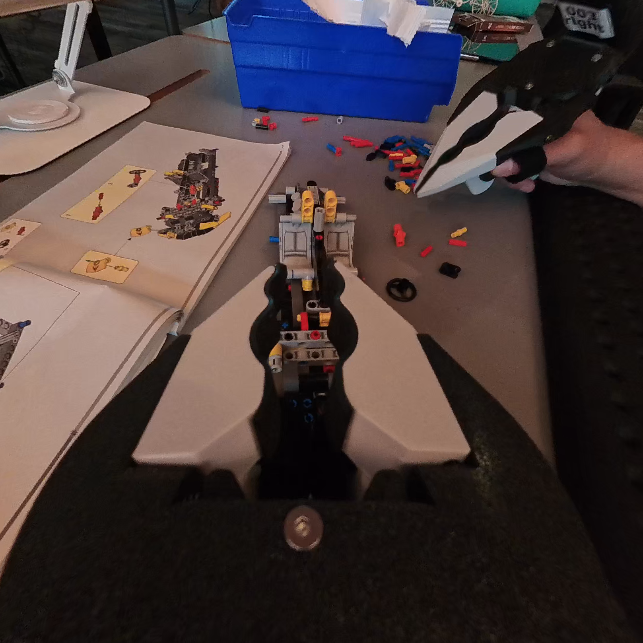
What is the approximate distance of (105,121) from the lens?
1.218 feet

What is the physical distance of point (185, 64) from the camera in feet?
1.693

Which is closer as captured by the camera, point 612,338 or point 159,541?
point 159,541

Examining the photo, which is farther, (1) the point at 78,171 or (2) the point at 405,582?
(1) the point at 78,171

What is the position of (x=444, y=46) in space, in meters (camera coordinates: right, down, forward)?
(0.145, -0.325, 0.366)

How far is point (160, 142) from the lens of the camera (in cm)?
35.6

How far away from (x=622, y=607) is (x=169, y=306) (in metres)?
0.264

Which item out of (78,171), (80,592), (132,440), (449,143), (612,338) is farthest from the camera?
(78,171)

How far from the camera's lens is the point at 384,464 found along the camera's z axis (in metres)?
0.069

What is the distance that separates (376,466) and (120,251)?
26.2 centimetres

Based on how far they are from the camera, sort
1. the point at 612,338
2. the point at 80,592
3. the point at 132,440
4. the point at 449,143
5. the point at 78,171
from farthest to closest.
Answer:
the point at 78,171 → the point at 449,143 → the point at 612,338 → the point at 132,440 → the point at 80,592

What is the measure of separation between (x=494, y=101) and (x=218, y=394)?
329 mm

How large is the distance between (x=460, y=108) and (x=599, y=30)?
0.311ft

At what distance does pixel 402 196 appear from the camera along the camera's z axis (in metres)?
0.336

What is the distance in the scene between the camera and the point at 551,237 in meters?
0.291

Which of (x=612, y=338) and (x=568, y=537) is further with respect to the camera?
(x=612, y=338)

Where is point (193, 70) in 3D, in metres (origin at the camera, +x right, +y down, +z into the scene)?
(-0.214, -0.419, 0.501)

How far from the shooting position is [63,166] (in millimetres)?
315

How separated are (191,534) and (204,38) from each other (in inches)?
33.39

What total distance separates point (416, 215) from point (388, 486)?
303 millimetres

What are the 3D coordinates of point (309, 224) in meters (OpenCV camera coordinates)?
(-0.010, -0.072, 0.233)

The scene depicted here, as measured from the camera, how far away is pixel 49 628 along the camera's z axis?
4.1 cm

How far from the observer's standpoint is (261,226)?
288 millimetres
